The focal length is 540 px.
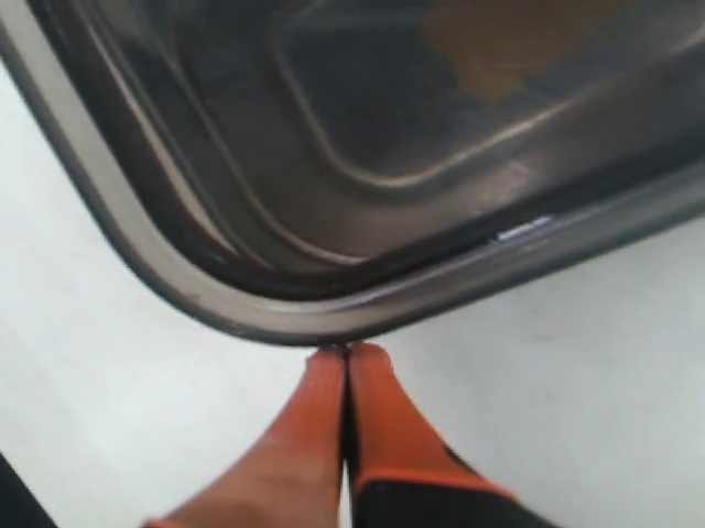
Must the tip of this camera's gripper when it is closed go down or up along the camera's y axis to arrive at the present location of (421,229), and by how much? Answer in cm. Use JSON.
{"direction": "up", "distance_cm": 3.6}

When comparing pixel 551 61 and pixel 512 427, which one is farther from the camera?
pixel 512 427

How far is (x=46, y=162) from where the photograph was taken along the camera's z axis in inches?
7.53

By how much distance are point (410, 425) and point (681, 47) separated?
13.1cm

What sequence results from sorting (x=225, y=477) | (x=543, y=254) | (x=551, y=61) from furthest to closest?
(x=551, y=61) > (x=543, y=254) > (x=225, y=477)

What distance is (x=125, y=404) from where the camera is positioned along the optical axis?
214mm

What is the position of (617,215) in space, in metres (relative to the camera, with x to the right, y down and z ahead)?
(0.051, -0.005, 0.106)

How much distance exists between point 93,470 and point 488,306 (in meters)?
0.174

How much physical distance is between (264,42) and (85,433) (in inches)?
6.66

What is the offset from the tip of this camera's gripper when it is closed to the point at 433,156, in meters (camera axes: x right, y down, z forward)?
(0.026, -0.058, 0.049)

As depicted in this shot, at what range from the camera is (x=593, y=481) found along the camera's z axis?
0.191 meters

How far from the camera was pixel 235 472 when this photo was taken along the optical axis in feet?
0.232

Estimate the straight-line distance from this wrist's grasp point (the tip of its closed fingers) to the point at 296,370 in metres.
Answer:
0.081

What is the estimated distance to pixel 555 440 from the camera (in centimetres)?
18.9

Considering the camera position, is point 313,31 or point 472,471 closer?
point 472,471

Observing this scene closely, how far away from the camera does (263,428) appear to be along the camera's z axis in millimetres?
206

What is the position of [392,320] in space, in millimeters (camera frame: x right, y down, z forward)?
(8, 16, 109)

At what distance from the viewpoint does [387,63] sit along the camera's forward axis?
0.532ft

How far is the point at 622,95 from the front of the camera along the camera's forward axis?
15.4cm

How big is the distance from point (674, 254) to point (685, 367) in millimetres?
39

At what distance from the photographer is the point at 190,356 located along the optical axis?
0.203m

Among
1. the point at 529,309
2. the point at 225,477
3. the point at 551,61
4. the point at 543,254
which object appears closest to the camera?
the point at 225,477

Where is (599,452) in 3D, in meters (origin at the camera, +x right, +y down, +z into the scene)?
(0.085, 0.072, 0.187)

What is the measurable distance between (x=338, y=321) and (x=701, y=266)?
123mm

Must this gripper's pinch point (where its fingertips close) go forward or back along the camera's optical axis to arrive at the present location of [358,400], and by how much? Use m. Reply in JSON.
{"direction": "back", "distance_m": 0.029}

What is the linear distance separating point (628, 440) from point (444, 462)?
142 millimetres
